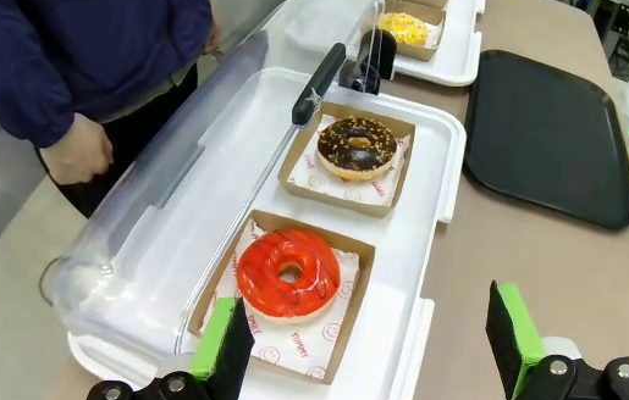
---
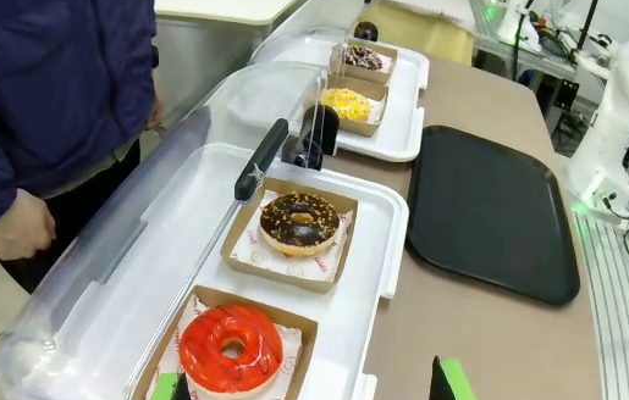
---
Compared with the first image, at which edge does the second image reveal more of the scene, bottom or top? top
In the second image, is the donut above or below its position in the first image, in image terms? below
